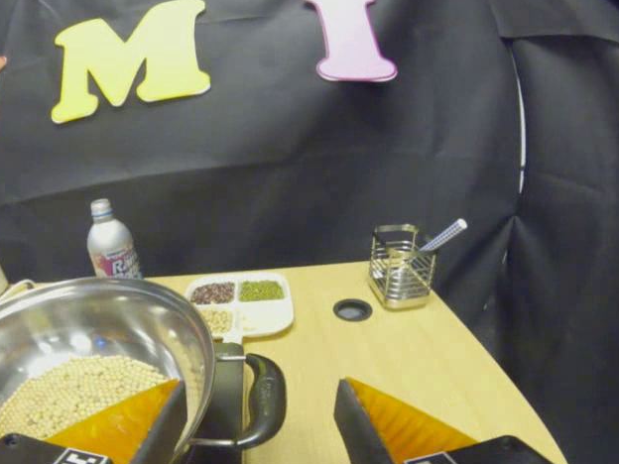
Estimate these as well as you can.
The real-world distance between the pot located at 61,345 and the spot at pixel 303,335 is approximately 28 centimeters.
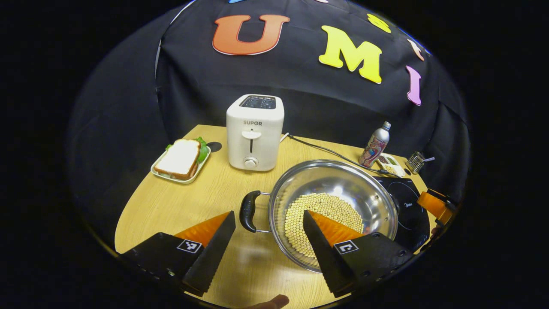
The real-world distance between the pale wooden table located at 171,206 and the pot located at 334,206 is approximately 34 centimeters.
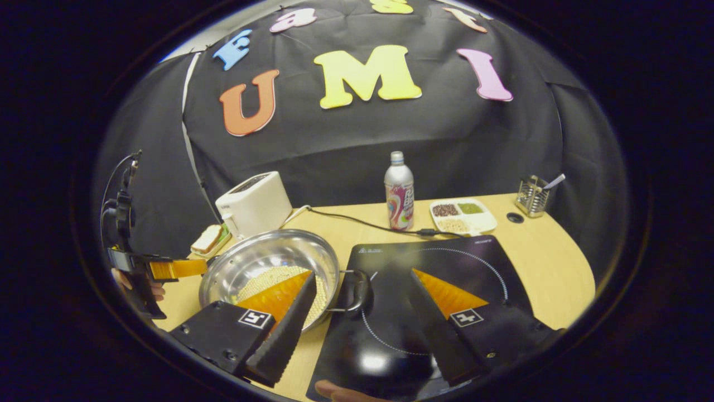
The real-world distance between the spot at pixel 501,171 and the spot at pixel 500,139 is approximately 15 centimeters.
